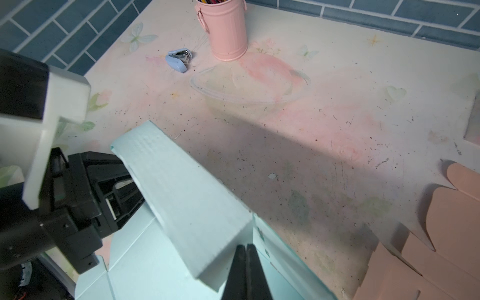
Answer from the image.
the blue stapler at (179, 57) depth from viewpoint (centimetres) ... 41.1
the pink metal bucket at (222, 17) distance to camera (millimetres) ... 328
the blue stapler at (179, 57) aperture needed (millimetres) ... 55
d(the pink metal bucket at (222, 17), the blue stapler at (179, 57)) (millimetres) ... 146
